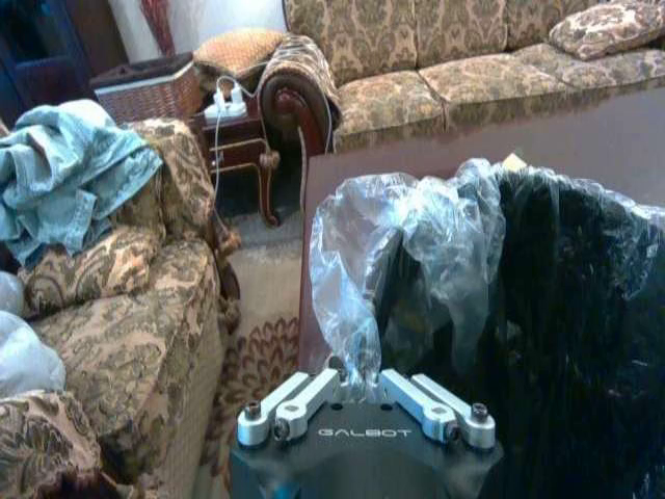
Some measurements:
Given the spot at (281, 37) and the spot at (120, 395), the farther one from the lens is the spot at (281, 37).
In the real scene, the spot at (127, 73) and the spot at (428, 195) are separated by 1.98 metres, point to point.
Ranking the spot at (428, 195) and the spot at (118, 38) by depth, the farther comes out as the spot at (118, 38).
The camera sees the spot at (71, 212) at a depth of 0.94 metres.
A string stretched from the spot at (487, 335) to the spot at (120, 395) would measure 0.79 metres.
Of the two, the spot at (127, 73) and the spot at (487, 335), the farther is the spot at (127, 73).
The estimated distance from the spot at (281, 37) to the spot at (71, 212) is 1.42 metres.
